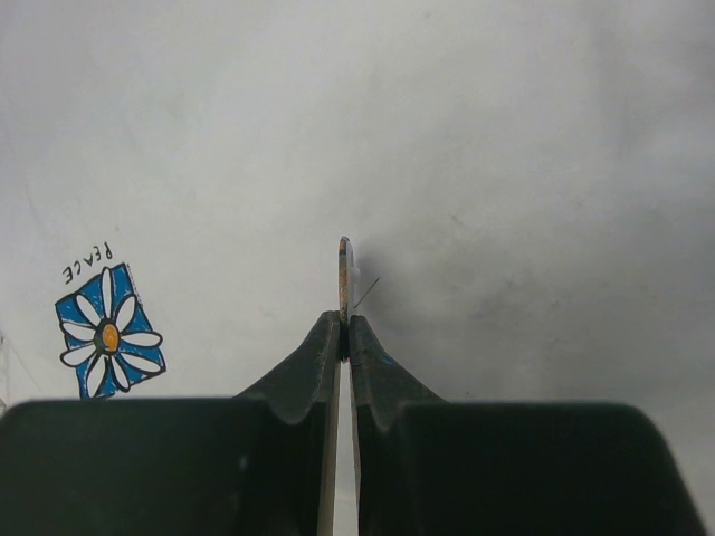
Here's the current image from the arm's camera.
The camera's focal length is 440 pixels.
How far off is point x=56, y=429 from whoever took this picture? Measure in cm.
3.2 cm
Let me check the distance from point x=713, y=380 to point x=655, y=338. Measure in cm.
1.8 cm
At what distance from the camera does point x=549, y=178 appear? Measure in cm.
13.7 cm
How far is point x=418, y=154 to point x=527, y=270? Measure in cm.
5.5 cm
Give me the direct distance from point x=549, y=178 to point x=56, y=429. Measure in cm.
14.1 cm
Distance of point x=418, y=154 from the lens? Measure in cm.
15.6 cm
